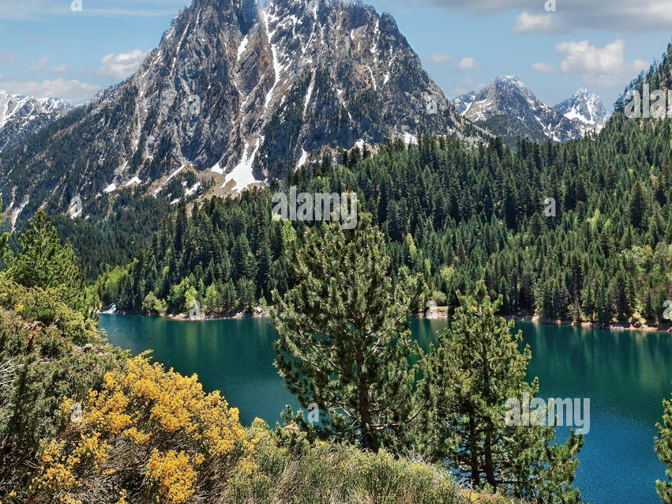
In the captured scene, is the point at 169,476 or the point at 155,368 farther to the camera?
the point at 155,368

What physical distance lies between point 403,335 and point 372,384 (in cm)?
228

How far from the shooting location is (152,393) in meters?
11.4

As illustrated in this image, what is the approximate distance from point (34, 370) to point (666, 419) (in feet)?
84.9

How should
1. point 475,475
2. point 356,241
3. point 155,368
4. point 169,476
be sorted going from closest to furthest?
point 169,476, point 155,368, point 356,241, point 475,475

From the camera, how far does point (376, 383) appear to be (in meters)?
23.1

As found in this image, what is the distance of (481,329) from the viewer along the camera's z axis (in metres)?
26.6

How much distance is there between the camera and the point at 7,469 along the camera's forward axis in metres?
10.3

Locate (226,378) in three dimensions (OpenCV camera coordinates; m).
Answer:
(-14.26, 16.35, 75.66)

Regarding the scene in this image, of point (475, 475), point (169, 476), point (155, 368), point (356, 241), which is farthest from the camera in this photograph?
point (475, 475)

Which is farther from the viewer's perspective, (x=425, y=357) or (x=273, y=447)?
(x=425, y=357)

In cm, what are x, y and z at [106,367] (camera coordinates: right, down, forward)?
(-555, 281, 1402)

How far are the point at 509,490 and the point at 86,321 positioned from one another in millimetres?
18848

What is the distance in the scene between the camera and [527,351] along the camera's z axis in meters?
27.8

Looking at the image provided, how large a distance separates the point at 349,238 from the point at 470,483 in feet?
35.9

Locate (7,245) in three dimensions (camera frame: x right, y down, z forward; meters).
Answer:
(-19.73, -0.39, 34.44)

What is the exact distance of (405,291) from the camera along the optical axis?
23.0 m

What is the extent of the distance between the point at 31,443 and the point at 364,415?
14.4 meters

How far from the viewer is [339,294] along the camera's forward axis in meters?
22.0

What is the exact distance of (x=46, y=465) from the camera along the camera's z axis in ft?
32.5

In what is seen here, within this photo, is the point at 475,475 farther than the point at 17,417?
Yes

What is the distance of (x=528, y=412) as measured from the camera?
2619 centimetres

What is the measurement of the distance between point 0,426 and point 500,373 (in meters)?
21.2
